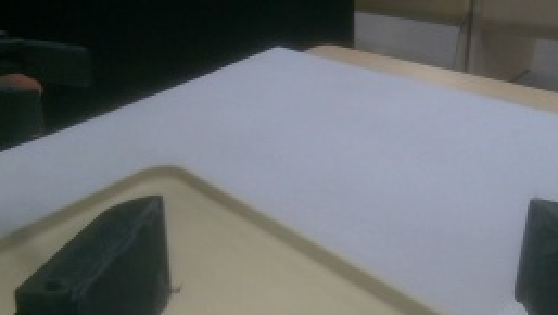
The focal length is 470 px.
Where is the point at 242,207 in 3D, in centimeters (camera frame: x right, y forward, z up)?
(-2.8, 36.9, -3.9)

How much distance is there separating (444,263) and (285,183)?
0.515 ft

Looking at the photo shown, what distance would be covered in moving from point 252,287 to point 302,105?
0.943 ft

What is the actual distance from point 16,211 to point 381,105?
0.374m

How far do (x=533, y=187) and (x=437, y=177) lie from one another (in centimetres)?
7.3

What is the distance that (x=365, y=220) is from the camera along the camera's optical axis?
35.4 centimetres

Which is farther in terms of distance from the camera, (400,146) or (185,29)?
(185,29)

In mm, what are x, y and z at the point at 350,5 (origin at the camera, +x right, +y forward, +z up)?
(230, 1531, 482)

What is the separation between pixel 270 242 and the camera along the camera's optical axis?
339mm

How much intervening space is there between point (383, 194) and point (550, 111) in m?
0.244

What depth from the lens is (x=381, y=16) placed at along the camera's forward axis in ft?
7.076

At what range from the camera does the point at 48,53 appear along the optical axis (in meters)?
0.308

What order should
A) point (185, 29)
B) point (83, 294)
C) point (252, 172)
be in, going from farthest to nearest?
point (185, 29) → point (252, 172) → point (83, 294)

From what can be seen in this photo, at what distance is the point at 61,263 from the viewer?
6.9 centimetres

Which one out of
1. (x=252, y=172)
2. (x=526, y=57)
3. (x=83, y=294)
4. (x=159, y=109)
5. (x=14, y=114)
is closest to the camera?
(x=83, y=294)

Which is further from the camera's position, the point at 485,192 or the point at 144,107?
the point at 144,107

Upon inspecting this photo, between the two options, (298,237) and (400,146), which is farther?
(400,146)

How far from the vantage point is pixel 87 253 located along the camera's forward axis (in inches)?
2.84

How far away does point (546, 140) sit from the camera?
418 millimetres

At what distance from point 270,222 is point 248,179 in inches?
3.33

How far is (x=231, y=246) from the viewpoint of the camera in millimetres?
341

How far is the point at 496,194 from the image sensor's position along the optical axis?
359 mm

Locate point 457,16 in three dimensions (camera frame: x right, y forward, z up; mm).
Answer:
(694, 1847, 548)
